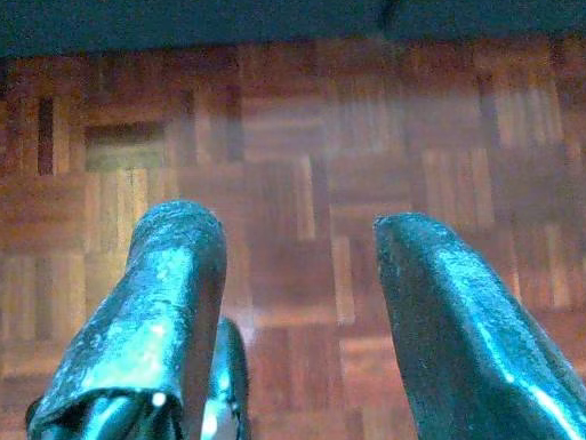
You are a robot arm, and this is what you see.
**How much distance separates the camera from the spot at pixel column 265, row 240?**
74.0 centimetres

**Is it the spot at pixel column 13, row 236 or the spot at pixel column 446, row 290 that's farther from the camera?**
the spot at pixel column 13, row 236

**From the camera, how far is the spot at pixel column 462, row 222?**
76.5 centimetres

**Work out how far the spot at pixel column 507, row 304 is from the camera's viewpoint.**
6.7 centimetres

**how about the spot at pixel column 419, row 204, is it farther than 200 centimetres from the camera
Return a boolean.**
false

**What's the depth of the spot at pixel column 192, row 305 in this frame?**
6.5 centimetres

